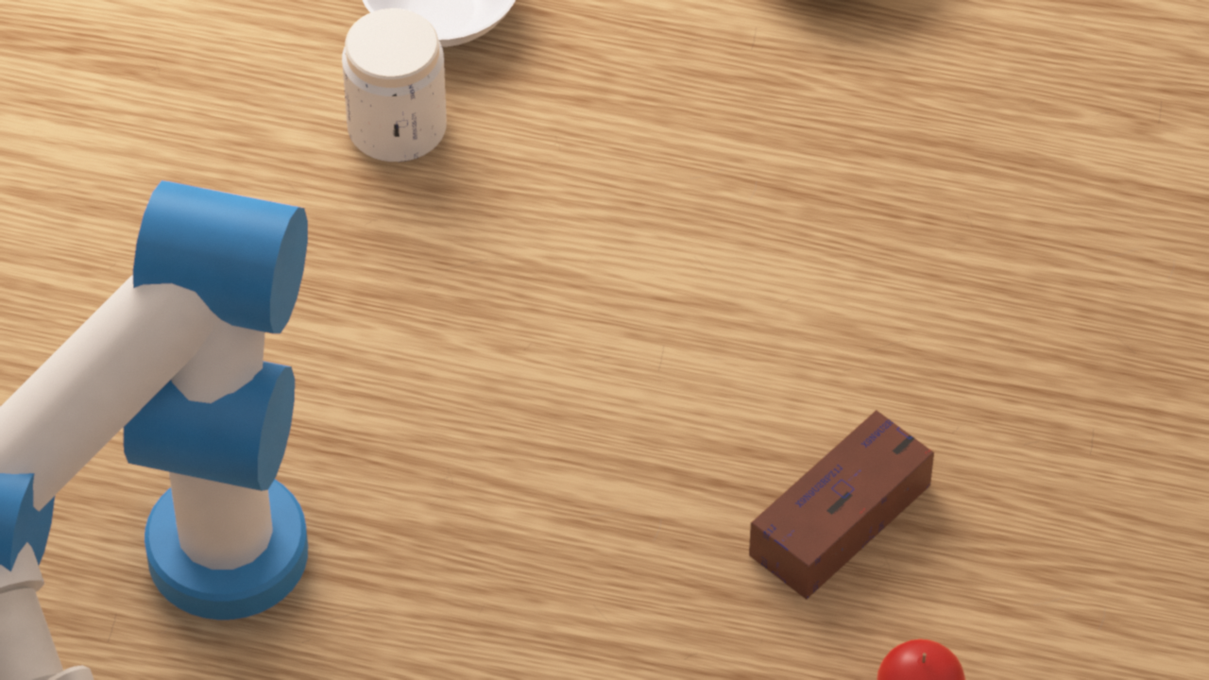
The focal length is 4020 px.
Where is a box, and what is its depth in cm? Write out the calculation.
Pixel: (841, 504)
Edges: (769, 570), (912, 437)
Size in pixels = √((912 − 769)² + (570 − 437)²) = 195 px
Physical size ≈ 16.0 cm
Distance = focal length × physical size / size in pixels = 4020 × 16.0 / 195 = 329.8 cm
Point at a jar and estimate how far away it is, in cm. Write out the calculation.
Pixel: (394, 85)
Edges: (344, 87), (444, 82)
Size in pixels = √((444 − 344)² + (87 − 82)²) = 100 px
Physical size ≈ 8.5 cm
Distance = focal length × physical size / size in pixels = 4020 × 8.5 / 100 = 341.7 cm
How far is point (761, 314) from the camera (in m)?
3.36
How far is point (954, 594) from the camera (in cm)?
319.4
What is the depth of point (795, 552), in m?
3.16
